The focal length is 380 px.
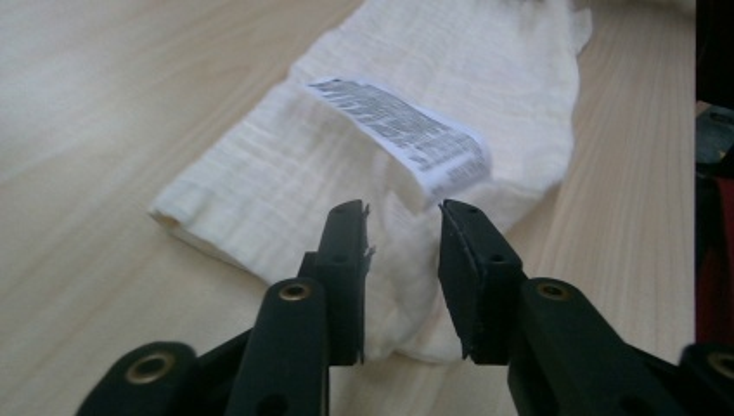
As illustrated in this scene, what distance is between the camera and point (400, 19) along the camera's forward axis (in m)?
0.253

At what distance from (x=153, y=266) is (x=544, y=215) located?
164 millimetres

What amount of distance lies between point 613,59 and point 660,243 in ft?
0.489

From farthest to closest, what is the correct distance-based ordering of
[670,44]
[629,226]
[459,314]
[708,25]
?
[708,25] > [670,44] > [629,226] > [459,314]

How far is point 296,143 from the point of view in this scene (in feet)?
0.579

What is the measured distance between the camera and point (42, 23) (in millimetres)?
210

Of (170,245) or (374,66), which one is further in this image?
(374,66)

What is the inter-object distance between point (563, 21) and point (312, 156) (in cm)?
22.3

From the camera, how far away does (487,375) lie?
0.419ft

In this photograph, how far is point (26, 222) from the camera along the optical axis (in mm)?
142

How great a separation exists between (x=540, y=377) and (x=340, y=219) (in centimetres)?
5.3

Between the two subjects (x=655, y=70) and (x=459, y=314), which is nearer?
(x=459, y=314)

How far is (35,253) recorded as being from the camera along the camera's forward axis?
0.446 feet

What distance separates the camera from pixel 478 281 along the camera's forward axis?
73mm

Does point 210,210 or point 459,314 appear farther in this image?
point 210,210

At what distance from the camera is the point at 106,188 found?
155 millimetres

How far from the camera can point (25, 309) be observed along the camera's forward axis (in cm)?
12.5

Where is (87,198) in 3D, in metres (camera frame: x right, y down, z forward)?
(-0.113, -0.004, 0.151)

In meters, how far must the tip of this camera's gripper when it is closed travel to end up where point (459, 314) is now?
0.037

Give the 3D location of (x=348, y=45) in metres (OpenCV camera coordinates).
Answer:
(-0.011, -0.099, 0.229)

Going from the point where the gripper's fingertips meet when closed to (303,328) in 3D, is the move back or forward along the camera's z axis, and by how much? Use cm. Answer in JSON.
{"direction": "back", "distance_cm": 5.3}

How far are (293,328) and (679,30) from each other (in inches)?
14.87

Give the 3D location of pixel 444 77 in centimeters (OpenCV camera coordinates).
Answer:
(4.5, -7.7, 22.1)

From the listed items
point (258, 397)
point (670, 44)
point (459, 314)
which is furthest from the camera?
point (670, 44)

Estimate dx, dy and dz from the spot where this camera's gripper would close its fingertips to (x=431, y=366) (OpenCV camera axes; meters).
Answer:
(0.013, 0.047, 0.015)

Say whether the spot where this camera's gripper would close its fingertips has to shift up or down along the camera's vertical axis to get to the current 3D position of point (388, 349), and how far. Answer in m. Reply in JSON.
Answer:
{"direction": "down", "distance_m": 0.039}
